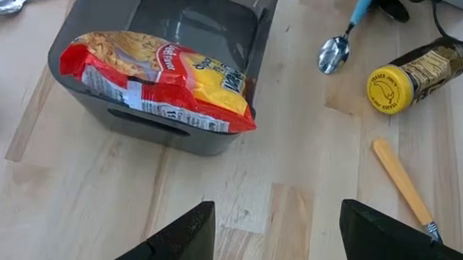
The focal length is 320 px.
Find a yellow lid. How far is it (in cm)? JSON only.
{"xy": [389, 85], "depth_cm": 31.3}
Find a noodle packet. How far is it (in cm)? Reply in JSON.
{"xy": [173, 83], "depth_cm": 18.1}
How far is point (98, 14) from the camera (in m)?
0.248
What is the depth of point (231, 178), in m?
0.287
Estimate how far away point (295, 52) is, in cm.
34.4
